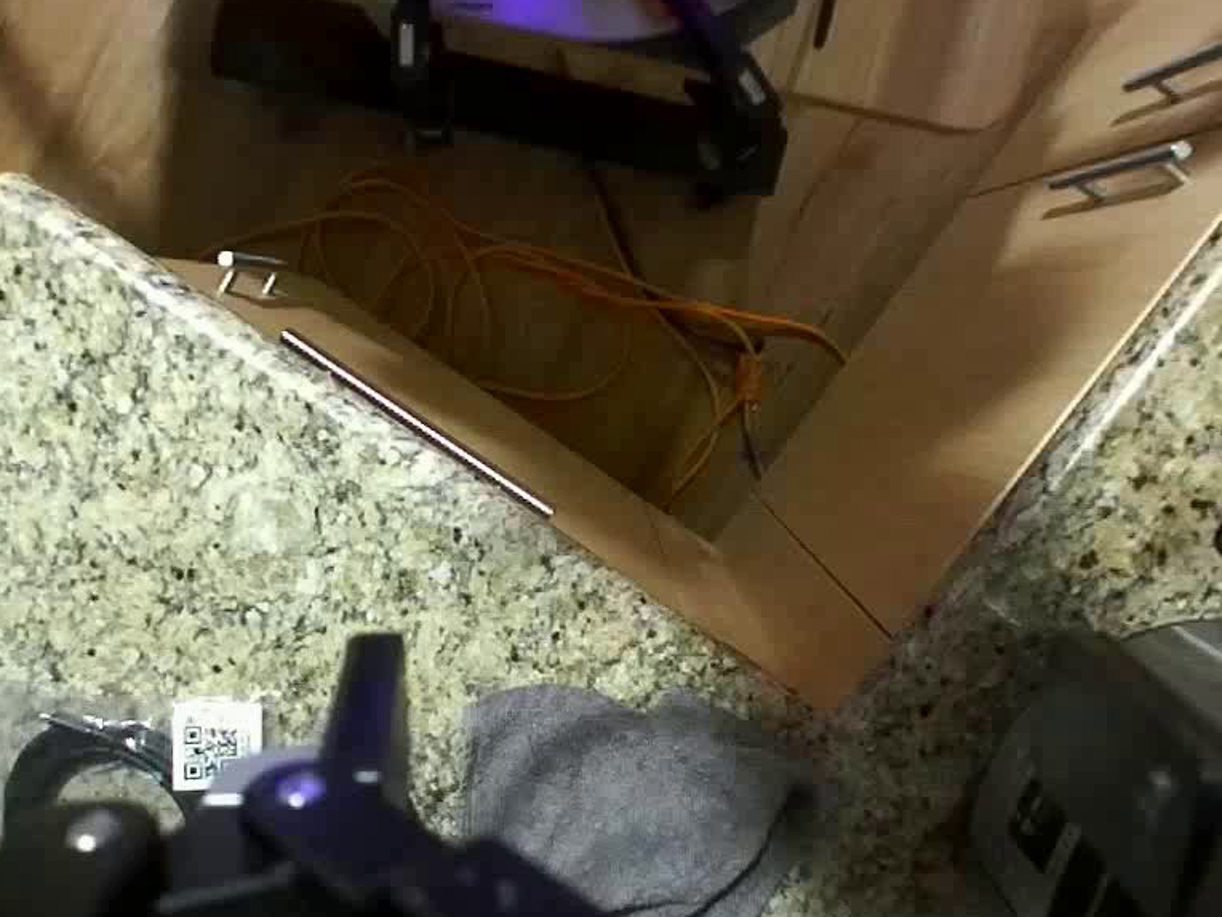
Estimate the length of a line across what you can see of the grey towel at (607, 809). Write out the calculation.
Real span ≈ 19.5 cm
Opposite edges: (468, 803), (802, 819)
Span in pixels = √((802 − 468)² + (819 − 803)²) = 334 px
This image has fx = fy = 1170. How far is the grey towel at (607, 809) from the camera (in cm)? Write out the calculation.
Depth = focal length × real span ÷ span in pixels = 1170 × 19.5 ÷ 334 = 68.3 cm
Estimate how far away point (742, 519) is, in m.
1.400
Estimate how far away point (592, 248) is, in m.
1.501
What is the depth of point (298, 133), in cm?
148.2
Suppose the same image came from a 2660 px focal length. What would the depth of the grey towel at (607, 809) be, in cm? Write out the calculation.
Depth = focal length × real span ÷ span in pixels = 2660 × 19.5 ÷ 334 = 155.3 cm
